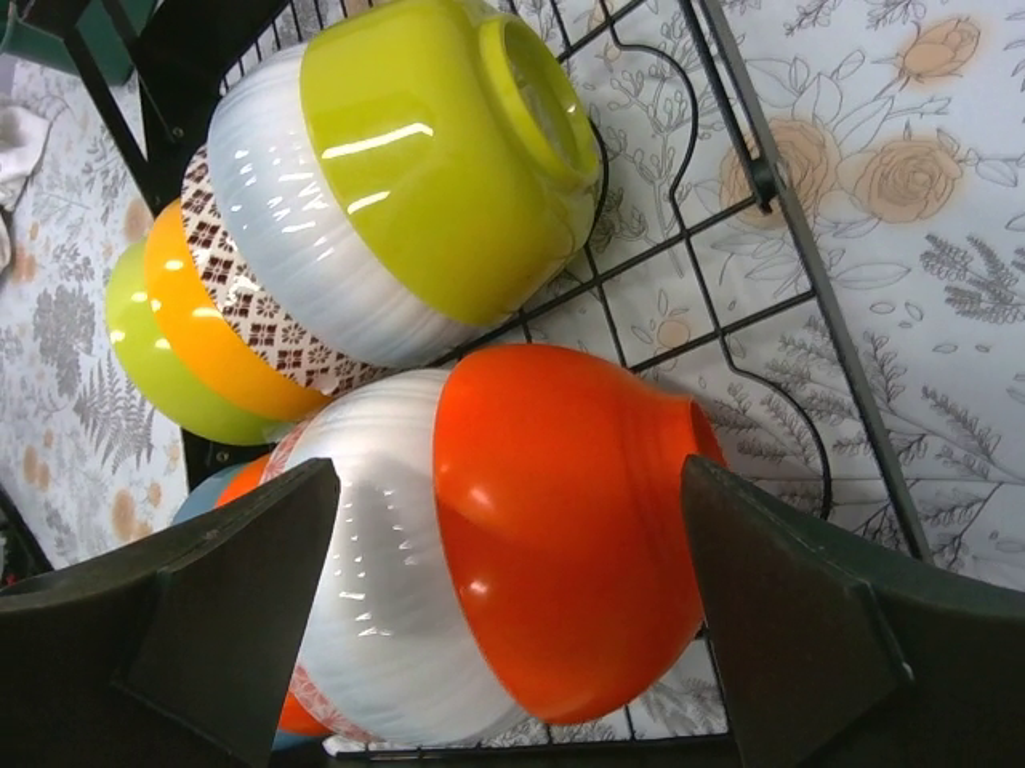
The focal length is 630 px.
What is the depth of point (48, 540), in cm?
59.0
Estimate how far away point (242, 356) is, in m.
0.230
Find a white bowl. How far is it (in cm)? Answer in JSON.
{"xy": [300, 244], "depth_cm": 18.6}
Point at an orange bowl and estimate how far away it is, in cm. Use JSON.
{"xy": [561, 455], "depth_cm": 14.8}
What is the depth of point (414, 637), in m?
0.153
